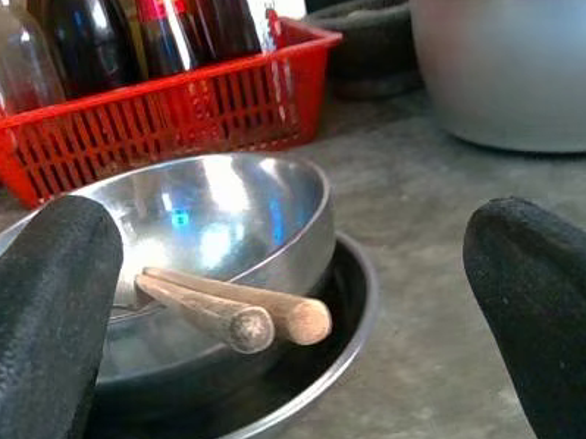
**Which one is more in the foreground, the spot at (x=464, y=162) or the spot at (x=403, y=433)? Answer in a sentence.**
Of the spot at (x=403, y=433) and the spot at (x=464, y=162), the one nearer the lens is the spot at (x=403, y=433).

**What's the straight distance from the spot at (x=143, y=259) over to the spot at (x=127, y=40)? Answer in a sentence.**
The distance of the spot at (x=143, y=259) from the spot at (x=127, y=40) is about 26.3 centimeters.

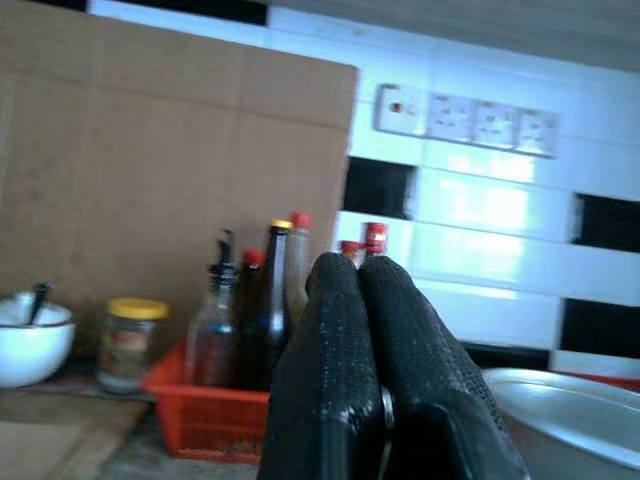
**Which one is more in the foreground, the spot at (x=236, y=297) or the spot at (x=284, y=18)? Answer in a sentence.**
Of the spot at (x=284, y=18) and the spot at (x=236, y=297), the one nearer the lens is the spot at (x=236, y=297).

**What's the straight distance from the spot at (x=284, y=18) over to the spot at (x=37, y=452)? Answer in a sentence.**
The distance of the spot at (x=284, y=18) from the spot at (x=37, y=452) is about 66.7 centimeters.

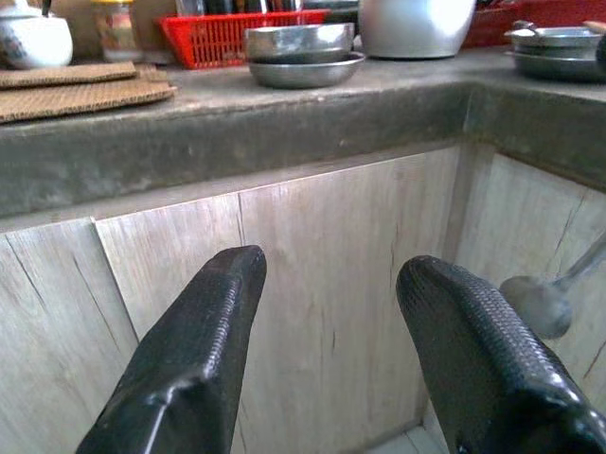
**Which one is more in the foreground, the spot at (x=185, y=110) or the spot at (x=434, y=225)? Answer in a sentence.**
Of the spot at (x=434, y=225) and the spot at (x=185, y=110), the one nearer the lens is the spot at (x=185, y=110).

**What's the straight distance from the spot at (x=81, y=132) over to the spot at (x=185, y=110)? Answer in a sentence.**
The distance of the spot at (x=81, y=132) from the spot at (x=185, y=110) is about 9.8 centimeters.

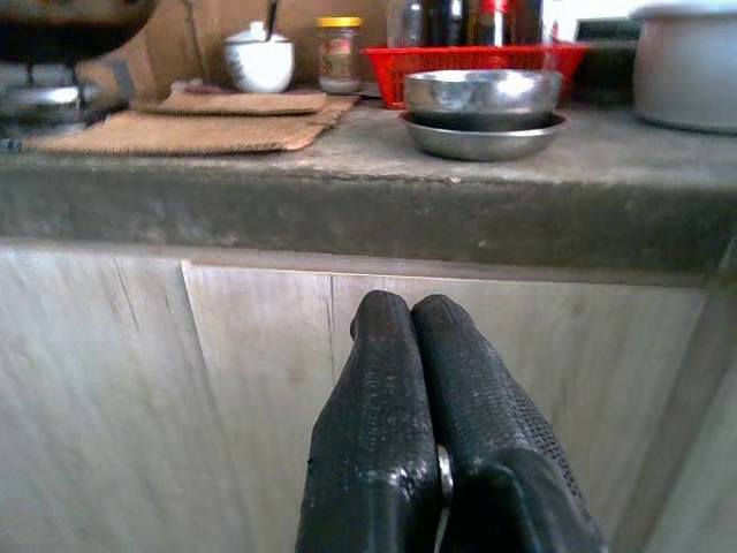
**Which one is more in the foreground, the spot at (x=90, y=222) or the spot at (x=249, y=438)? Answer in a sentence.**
Of the spot at (x=249, y=438) and the spot at (x=90, y=222), the one nearer the lens is the spot at (x=90, y=222).

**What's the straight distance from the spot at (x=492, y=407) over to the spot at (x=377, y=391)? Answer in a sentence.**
The distance of the spot at (x=492, y=407) from the spot at (x=377, y=391) is about 1.6 centimeters.

